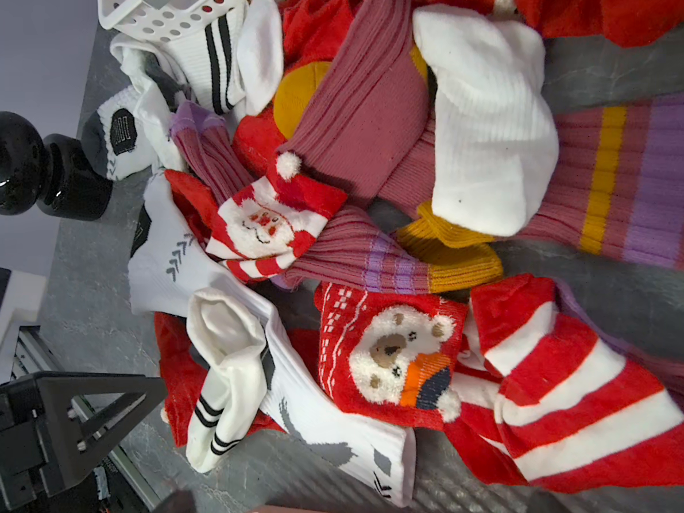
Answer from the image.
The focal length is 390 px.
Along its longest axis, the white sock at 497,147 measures 10.9 cm.
